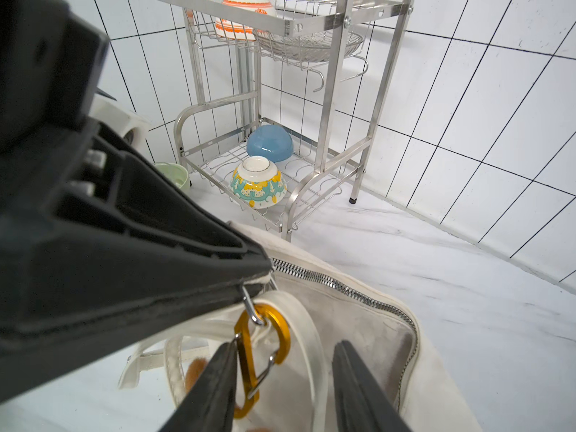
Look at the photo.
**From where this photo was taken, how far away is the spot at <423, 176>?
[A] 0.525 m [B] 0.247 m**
A

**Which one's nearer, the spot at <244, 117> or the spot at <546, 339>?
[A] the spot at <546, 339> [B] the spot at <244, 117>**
A

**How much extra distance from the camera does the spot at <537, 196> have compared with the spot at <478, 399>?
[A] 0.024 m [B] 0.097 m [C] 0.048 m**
B

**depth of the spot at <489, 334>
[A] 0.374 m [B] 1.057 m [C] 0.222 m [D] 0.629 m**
A

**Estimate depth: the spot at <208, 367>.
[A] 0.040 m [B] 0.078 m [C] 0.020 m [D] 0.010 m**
B

